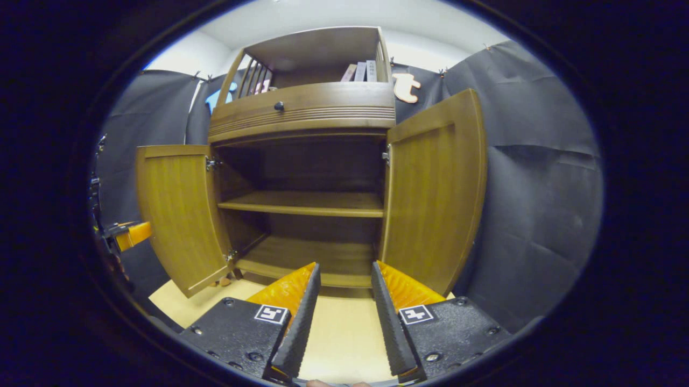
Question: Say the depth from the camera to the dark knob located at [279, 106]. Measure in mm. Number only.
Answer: 299

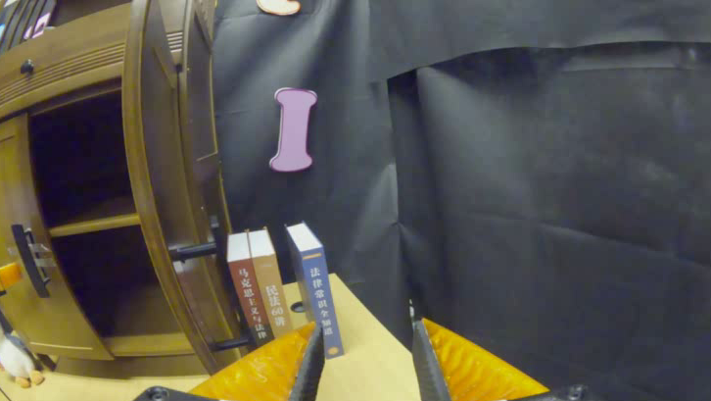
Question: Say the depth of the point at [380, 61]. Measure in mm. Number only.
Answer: 827

